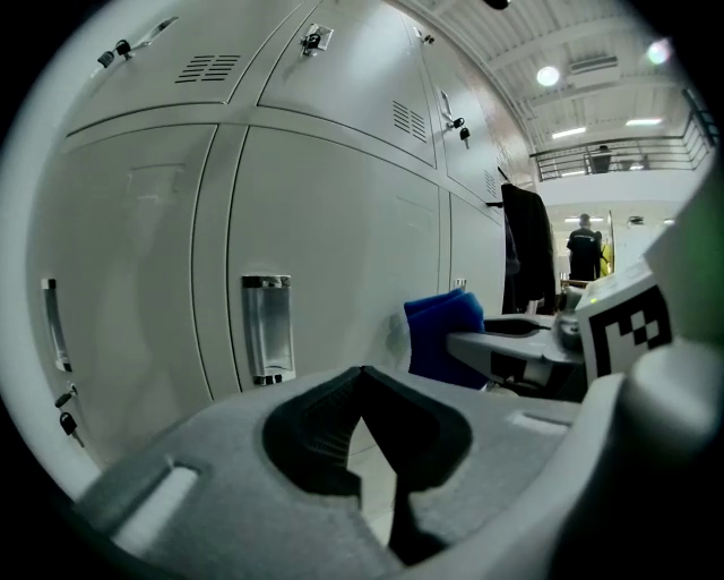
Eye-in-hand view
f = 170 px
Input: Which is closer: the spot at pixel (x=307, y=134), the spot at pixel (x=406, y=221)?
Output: The spot at pixel (x=307, y=134).
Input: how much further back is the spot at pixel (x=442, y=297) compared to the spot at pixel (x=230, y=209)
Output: 0.054 metres.
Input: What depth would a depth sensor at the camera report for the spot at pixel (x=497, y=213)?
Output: 0.357 metres.
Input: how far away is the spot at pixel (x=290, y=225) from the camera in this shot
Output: 0.144 metres.
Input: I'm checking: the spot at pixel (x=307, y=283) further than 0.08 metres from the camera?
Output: Yes.
